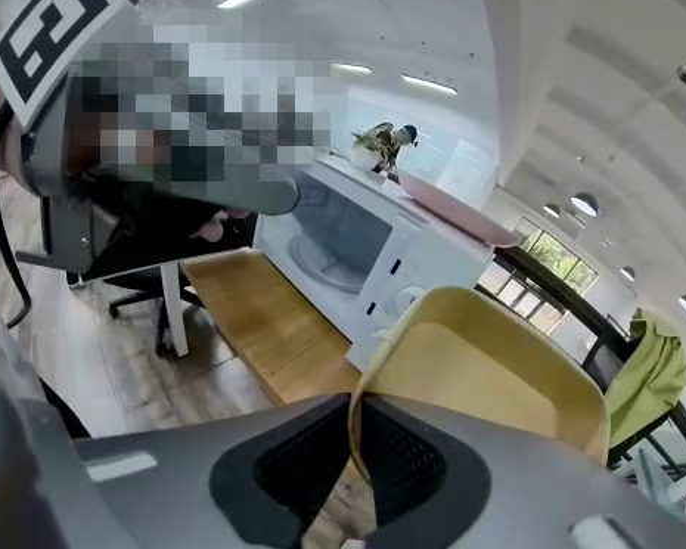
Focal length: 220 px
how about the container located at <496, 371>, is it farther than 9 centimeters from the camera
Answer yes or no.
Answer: Yes.
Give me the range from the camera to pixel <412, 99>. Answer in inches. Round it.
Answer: It's about 163 inches away.
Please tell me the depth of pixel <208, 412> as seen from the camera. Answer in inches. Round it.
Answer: Roughly 30 inches.
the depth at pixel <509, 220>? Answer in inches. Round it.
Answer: 194 inches or so.
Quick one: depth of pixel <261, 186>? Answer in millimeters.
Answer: 111 millimeters, roughly.
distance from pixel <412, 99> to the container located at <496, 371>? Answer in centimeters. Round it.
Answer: My estimate is 584 centimeters.
